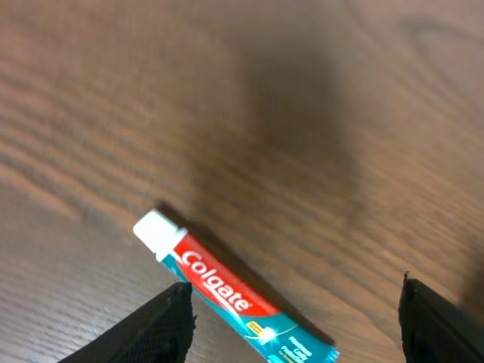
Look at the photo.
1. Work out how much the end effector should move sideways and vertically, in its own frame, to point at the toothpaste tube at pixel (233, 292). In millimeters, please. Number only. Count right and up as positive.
[-31, -64]
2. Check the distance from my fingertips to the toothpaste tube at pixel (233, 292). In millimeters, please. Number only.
98
